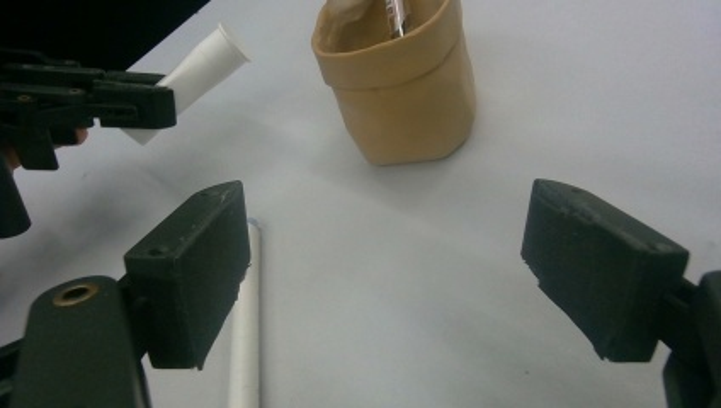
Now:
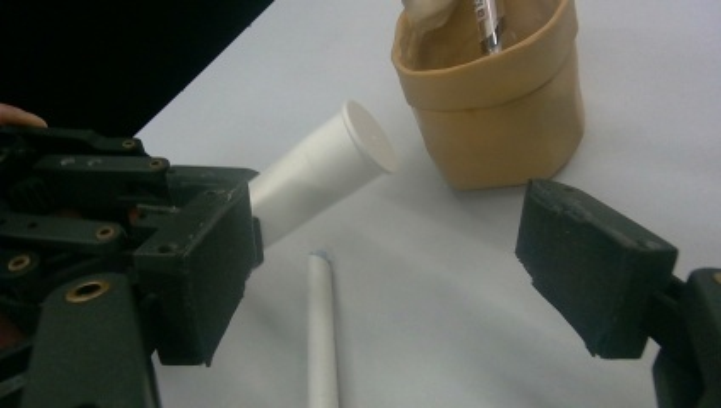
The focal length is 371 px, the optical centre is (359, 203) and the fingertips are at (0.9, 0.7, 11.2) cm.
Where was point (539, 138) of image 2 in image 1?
[435, 117]
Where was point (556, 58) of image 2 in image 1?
[443, 45]
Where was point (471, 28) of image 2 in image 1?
[388, 23]
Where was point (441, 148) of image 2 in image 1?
[356, 126]
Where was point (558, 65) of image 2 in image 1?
[445, 52]
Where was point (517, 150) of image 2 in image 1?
[418, 127]
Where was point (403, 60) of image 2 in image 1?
[322, 45]
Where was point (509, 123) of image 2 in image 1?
[408, 102]
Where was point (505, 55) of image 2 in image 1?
[401, 40]
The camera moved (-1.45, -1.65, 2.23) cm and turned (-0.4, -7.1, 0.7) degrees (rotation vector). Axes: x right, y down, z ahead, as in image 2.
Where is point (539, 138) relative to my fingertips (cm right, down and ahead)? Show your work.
In image 1: (435, 117)
Lens distortion: small
Without the rotation = (435, 117) rotated by (0.4, 7.1, -0.7) degrees = (483, 110)
Parallax in x = 483 − 539 = -56 px
Pixels from centre = 483 − 359 = 124 px
Depth = (focal length × move right − pixels from centre × move ahead) / parallax = (371 × (-1.45) − 124 × 2.23) / (-56) = (-537.95 − 276.52) / (-56) = -814.47 / (-56) = 14.5 cm
Right of the camera = (x − centre x) × depth / focal length = (539 − 359) × 14.5 / 371 = 7.0 cm
Down from the camera = (y − centre y) × depth / focal length = (138 − 203) × 14.5 / 371 = -2.5 cm
From the fingertips = (right, down, depth) − fingertips = (7.0, -2.5, 14.5) − (0.9, 0.7, 11.2) = (6.1, -3.2, 3.3) cm
Between the fingers? no
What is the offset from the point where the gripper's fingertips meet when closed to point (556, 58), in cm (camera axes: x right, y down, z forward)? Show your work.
In image 1: (443, 45)
Lens distortion: small
Without the rotation = (443, 45) rotated by (0.4, 7.1, -0.7) degrees = (491, 35)
Parallax in x = 491 − 556 = -65 px
Pixels from centre = 491 − 359 = 132 px
Depth = (focal length × move right − pixels from centre × move ahead) / parallax = (371 × (-1.45) − 132 × 2.23) / (-65) = (-537.95 − 294.36) / (-65) = -832.31 / (-65) = 12.8 cm
Right of the camera = (x − centre x) × depth / focal length = (556 − 359) × 12.8 / 371 = 6.8 cm
Down from the camera = (y − centre y) × depth / focal length = (58 − 203) × 12.8 / 371 = -5.0 cm
From the fingertips = (right, down, depth) − fingertips = (6.8, -5.0, 12.8) − (0.9, 0.7, 11.2) = (5.9, -5.7, 1.6) cm
Between the fingers? no
